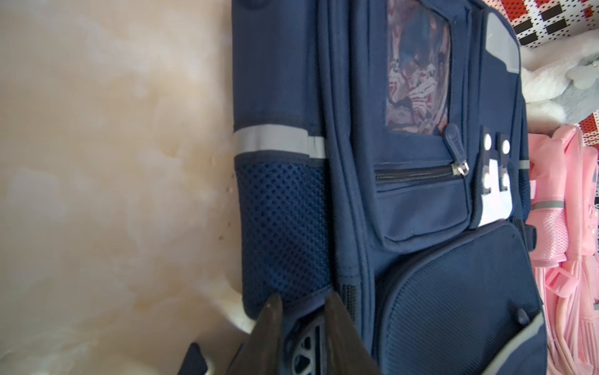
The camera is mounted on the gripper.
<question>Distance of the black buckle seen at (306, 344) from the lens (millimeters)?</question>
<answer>Somewhere near 92 millimeters.</answer>
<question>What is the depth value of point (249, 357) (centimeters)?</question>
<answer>I'd estimate 6.1 centimeters.</answer>
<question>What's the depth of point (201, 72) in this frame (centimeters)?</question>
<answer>Close to 11.1 centimeters.</answer>
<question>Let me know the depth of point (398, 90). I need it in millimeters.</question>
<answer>I'd say 135 millimeters.</answer>
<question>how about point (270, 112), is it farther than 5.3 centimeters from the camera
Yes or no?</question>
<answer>yes</answer>
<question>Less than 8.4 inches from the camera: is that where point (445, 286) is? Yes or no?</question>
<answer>yes</answer>
